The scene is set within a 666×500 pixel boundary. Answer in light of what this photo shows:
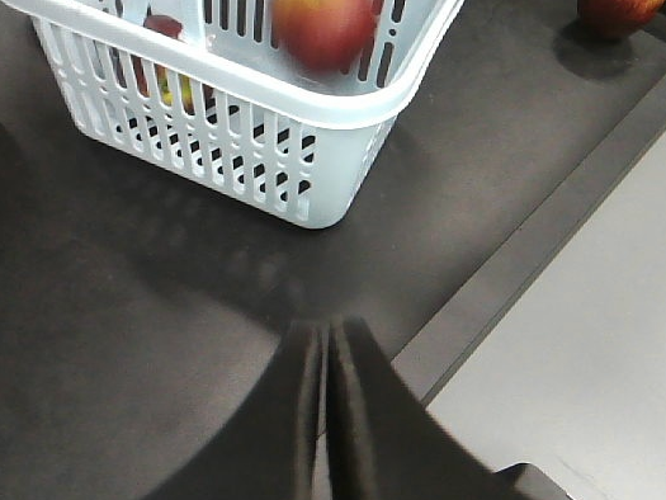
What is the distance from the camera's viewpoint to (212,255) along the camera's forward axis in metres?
0.440

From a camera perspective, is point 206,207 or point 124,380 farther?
point 206,207

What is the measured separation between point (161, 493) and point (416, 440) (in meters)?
0.030

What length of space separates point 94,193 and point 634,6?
0.500 m

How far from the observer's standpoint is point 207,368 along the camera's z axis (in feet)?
1.300

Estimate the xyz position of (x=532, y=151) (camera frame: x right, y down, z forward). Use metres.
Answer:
(0.169, -0.083, 0.529)

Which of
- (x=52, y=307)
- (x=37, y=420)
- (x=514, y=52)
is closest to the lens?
(x=37, y=420)

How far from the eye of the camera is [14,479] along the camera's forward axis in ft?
1.149

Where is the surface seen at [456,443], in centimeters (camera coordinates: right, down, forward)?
(1.5, 2.3, 7.7)

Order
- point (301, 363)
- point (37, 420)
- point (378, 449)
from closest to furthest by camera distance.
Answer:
1. point (378, 449)
2. point (301, 363)
3. point (37, 420)

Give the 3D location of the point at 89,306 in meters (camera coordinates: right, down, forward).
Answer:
(-0.157, 0.036, 0.409)

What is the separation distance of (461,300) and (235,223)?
181 mm

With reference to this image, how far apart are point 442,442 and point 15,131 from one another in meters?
0.492

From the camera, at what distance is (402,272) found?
0.450 meters

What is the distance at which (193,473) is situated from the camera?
7.0 cm

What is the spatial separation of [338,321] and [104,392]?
15.0cm

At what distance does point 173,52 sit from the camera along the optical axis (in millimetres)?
332

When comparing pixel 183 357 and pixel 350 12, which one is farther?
pixel 350 12

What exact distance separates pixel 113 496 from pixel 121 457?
0.067 feet

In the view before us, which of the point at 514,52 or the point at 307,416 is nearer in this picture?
the point at 307,416

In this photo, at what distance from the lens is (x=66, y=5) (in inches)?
13.43

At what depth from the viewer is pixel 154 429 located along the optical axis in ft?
1.223

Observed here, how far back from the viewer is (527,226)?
0.390m
